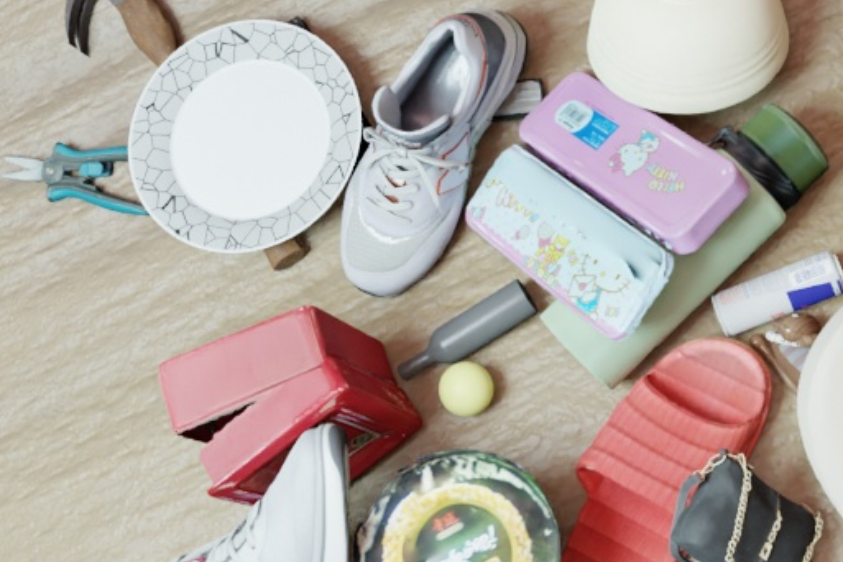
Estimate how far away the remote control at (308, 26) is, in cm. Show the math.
Opposite edges: (297, 14), (362, 157)
True size across the line of sight ≈ 12.6 cm
Size in pixels = sqrt((362 - 297)^2 + (157 - 14)^2) = 157 px
Focal length ≈ 1510 px
Distance from the camera = focal length * true size / size in pixels = 1510 * 12.6 / 157 = 121.2 cm
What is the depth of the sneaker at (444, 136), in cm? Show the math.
Opposite edges: (479, 11), (362, 291)
True size across the line of sight ≈ 22.3 cm
Size in pixels = sqrt((479 - 362)^2 + (291 - 11)^2) = 303 px
Distance from the camera = focal length * true size / size in pixels = 1510 * 22.3 / 303 = 111.1 cm
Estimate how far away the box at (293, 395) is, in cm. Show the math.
Opposite edges: (175, 432), (385, 348)
True size across the line of sight ≈ 16.1 cm
Size in pixels = sqrt((385 - 175)^2 + (432 - 348)^2) = 226 px
Distance from the camera = focal length * true size / size in pixels = 1510 * 16.1 / 226 = 107.6 cm
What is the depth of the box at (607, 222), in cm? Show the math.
Opposite edges: (527, 115), (693, 253)
True size across the line of sight ≈ 15.5 cm
Size in pixels = sqrt((693 - 527)^2 + (253 - 115)^2) = 216 px
Distance from the camera = focal length * true size / size in pixels = 1510 * 15.5 / 216 = 108.4 cm
